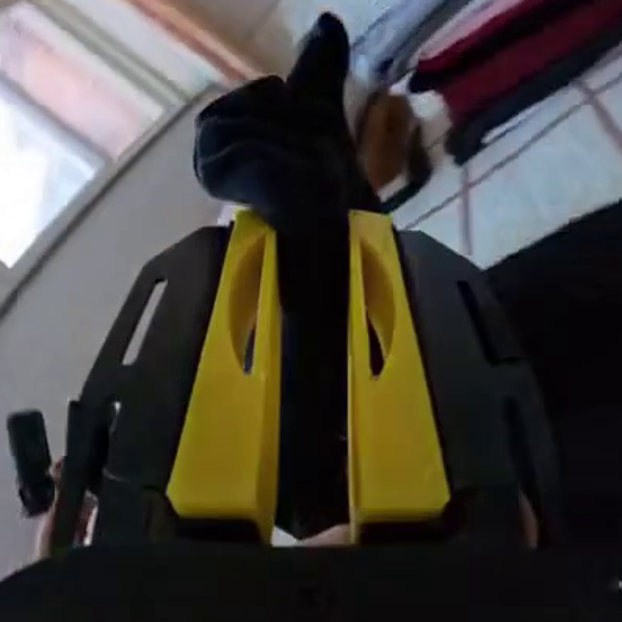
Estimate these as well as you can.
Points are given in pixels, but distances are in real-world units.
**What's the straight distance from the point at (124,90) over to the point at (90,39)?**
36 centimetres

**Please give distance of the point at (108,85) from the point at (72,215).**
106 centimetres

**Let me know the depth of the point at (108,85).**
202 centimetres

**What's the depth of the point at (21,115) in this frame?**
156 centimetres

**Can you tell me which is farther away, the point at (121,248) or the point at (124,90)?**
The point at (124,90)

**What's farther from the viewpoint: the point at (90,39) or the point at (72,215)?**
The point at (90,39)

